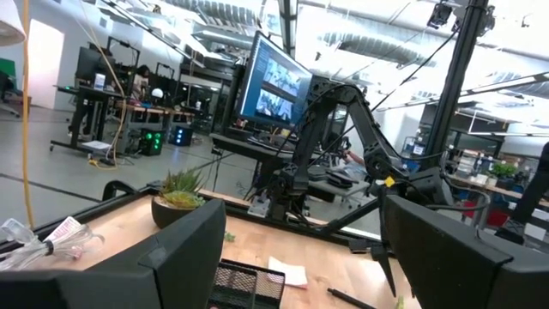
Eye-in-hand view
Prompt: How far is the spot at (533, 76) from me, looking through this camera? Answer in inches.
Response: I'd estimate 133.4in.

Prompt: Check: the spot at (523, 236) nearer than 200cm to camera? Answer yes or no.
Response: yes

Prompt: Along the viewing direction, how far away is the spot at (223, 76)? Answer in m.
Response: About 5.328m from the camera.

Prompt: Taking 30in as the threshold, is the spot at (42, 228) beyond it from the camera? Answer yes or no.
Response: no

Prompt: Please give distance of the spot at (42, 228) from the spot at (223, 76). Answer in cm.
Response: That's roughly 520.8cm.

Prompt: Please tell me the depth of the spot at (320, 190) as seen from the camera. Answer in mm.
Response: Estimated at 1185mm.

